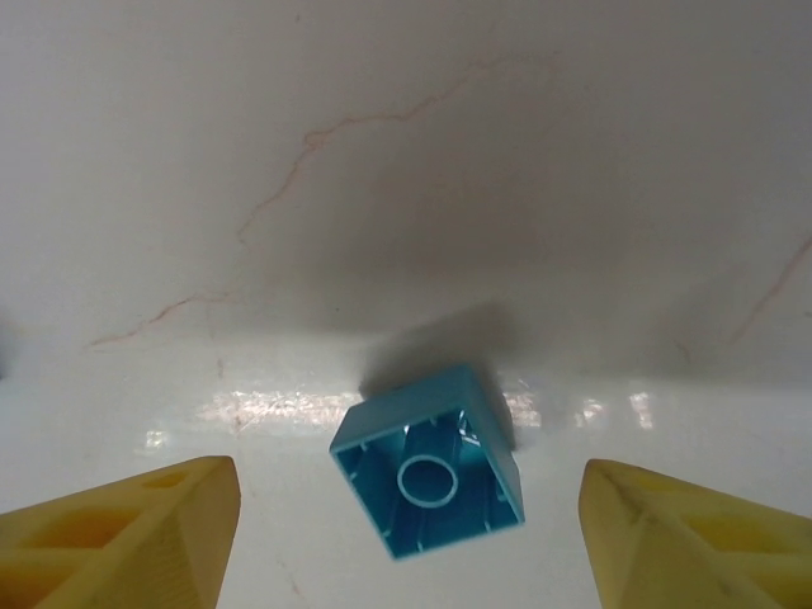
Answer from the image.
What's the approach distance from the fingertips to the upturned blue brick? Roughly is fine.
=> 12 mm
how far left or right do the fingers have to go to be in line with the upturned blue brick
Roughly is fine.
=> right: 5 mm
